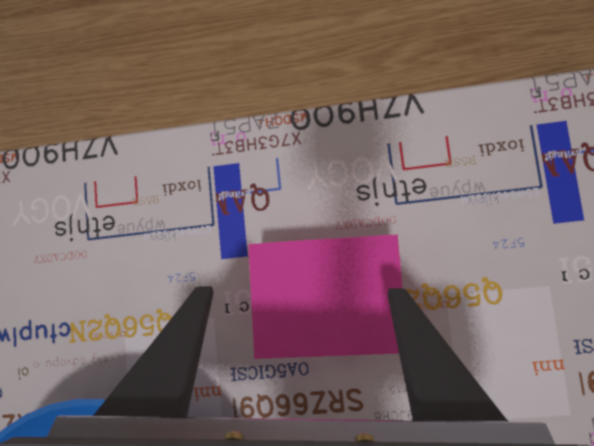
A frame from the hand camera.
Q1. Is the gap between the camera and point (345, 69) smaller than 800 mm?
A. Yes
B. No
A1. B. No

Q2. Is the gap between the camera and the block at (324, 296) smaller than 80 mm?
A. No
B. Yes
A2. A. No

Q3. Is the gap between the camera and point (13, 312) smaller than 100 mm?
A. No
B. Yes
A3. A. No

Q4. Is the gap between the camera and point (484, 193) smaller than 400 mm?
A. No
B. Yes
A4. B. Yes

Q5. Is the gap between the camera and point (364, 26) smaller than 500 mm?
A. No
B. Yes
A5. A. No

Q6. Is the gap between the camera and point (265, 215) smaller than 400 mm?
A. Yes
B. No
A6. A. Yes

